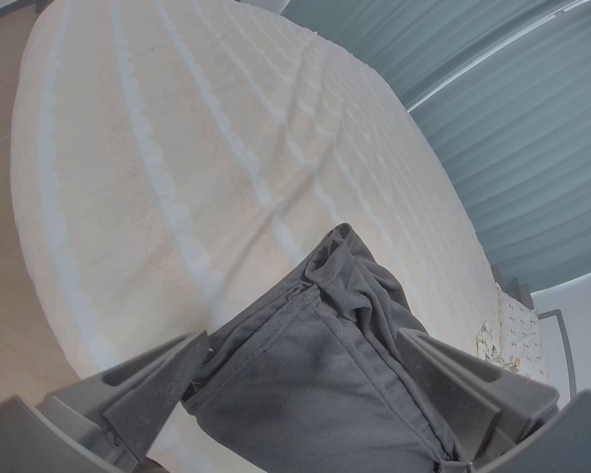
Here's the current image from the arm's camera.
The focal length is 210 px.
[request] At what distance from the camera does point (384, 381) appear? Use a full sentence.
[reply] Relative to the camera, point (384, 381) sits at a depth of 17.6 centimetres.
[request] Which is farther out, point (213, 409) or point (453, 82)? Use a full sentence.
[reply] Of the pair point (213, 409) and point (453, 82), the one farther out is point (453, 82).
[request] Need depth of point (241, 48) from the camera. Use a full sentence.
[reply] From where the picture was taken, point (241, 48) is about 25.1 centimetres away.
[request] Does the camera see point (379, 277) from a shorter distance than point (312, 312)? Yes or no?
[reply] no
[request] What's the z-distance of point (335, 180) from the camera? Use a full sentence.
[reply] The estimated depth of point (335, 180) from the camera is 25.1 centimetres.
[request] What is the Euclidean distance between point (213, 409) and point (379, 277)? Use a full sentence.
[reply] In the real scene, point (213, 409) and point (379, 277) are separated by 19.3 centimetres, point to point.
